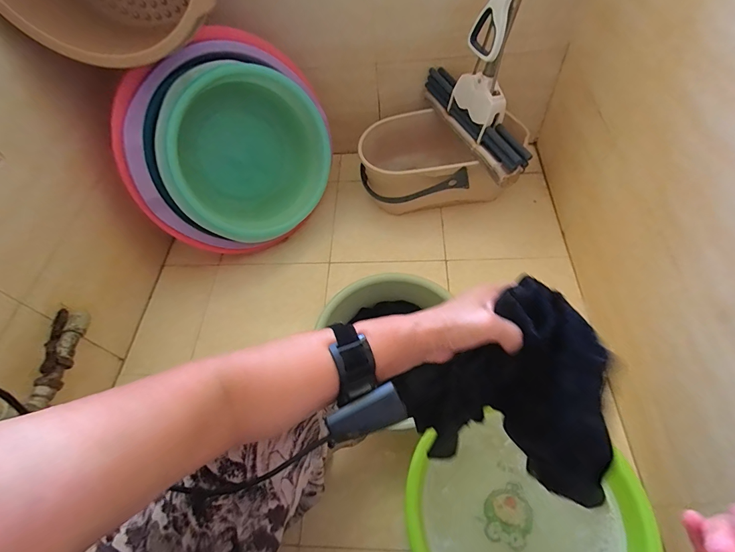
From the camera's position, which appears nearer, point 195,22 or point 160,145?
point 195,22

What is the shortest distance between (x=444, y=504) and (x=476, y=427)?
13.4 cm

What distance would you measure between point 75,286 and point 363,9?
0.87 m

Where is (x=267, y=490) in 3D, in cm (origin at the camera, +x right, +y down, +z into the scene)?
(-9.8, 20.9, 36.2)

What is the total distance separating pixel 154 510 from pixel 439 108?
3.123 feet

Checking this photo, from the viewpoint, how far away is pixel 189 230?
2.783 ft

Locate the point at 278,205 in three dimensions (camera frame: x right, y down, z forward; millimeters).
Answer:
(-230, -180, 956)

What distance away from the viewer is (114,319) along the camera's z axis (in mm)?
809

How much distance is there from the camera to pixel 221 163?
2.876 feet

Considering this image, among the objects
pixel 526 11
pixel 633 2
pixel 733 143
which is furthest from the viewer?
pixel 526 11

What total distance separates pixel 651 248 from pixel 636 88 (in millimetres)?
287

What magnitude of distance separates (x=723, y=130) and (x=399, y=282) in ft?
1.74

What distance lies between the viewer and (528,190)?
3.368ft

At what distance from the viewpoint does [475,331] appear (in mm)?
337

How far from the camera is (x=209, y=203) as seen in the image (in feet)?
2.93

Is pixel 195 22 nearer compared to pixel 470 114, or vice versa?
pixel 195 22

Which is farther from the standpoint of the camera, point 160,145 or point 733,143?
point 160,145

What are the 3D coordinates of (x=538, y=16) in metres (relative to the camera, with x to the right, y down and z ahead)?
(0.394, -0.598, 0.856)

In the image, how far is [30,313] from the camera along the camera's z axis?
0.64m

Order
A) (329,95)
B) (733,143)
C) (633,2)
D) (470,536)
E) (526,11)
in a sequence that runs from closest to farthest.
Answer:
(733,143), (470,536), (633,2), (526,11), (329,95)

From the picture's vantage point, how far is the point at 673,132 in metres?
0.56

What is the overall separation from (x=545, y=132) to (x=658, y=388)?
74.4 cm

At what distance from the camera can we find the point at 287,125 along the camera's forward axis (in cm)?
90.0
